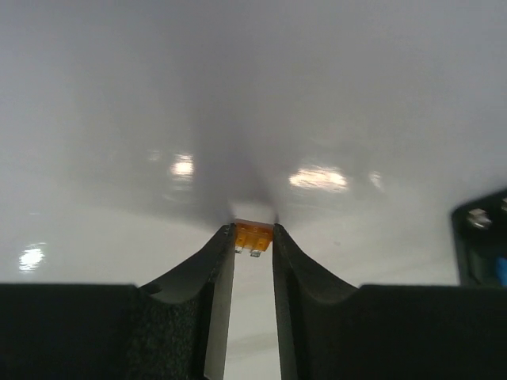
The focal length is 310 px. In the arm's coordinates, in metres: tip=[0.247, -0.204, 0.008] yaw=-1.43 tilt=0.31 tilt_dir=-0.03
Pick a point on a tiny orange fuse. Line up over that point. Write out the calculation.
Tiny orange fuse: at (254, 237)
Where the gripper would land: (240, 228)
Error right in the image ≈ 0.007 m
Error up in the image ≈ -0.003 m
Image right, in the arm's axes = (cos(yaw), sin(yaw)) = (cos(-1.43), sin(-1.43)) = (0.140, -0.990)
Image up, in the arm's axes = (-sin(yaw), cos(yaw)) = (0.990, 0.140)
Move = error right × image right + error up × image up = 0.007 × (0.140, -0.990) + (-0.003) × (0.990, 0.140) = (-0.002, -0.007) m
Goal = tip + move = (0.247, -0.204) + (-0.002, -0.007) = (0.245, -0.211) m
Length of the move = √((-0.002)² + (-0.007)²) = 0.007 m
Lined up before the move (within 0.02 m)? 0.007 < 0.02, so yes
